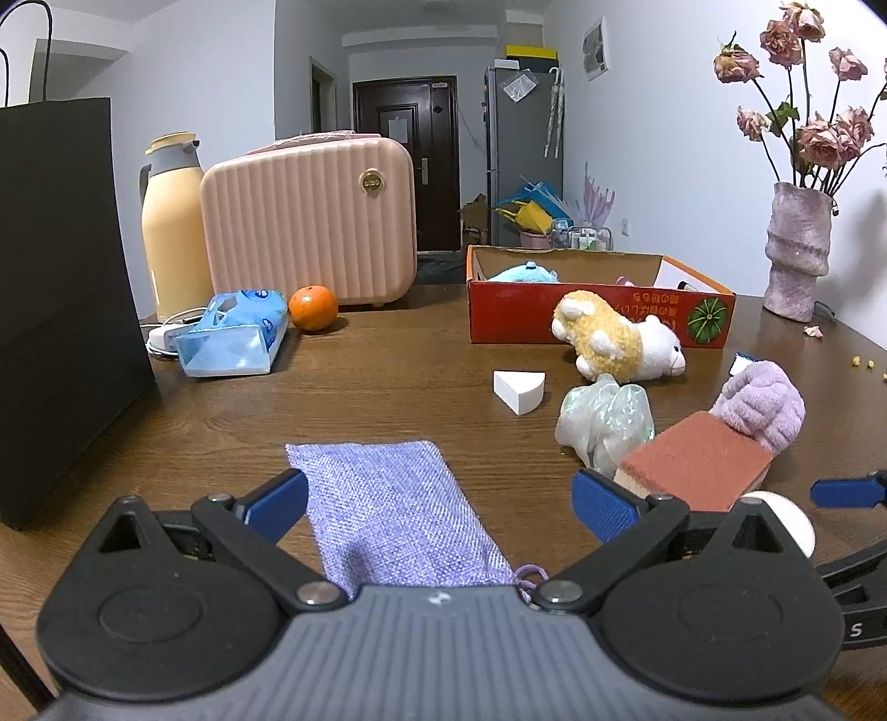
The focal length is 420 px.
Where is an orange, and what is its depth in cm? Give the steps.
Pixel: (314, 308)
Endpoints: (309, 285), (317, 333)
Apparent size = √((317 - 309)² + (333 - 285)²) = 49 px
Actual size ≈ 6.1 cm
Distance = focal length · actual size / apparent size = 420 · 6.1 / 49 = 52.3 cm
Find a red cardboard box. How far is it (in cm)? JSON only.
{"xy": [514, 313], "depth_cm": 42.9}
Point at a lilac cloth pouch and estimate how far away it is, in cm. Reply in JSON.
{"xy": [397, 518], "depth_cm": 18.6}
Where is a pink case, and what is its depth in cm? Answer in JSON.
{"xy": [311, 219], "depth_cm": 49.9}
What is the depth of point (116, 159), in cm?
215.4
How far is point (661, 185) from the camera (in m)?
1.375
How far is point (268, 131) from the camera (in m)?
2.210
